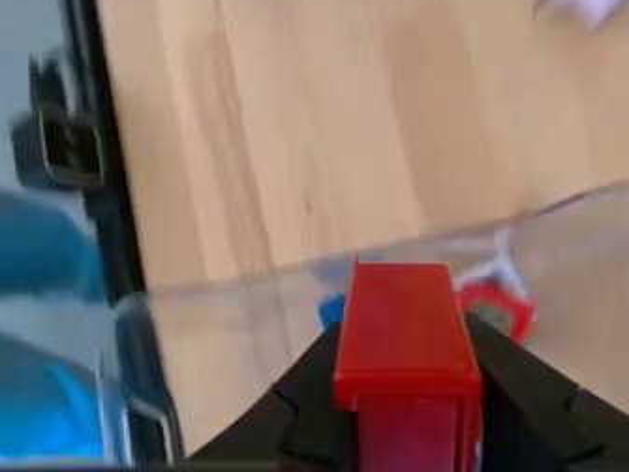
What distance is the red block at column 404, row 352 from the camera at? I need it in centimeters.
about 7.3 cm
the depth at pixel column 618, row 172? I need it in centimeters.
about 29.0 cm
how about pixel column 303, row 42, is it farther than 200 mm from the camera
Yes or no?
yes
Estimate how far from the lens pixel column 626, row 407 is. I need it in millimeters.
about 282 mm
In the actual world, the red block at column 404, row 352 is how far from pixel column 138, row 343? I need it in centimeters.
about 35.7 cm
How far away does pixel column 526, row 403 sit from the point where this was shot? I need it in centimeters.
about 6.9 cm
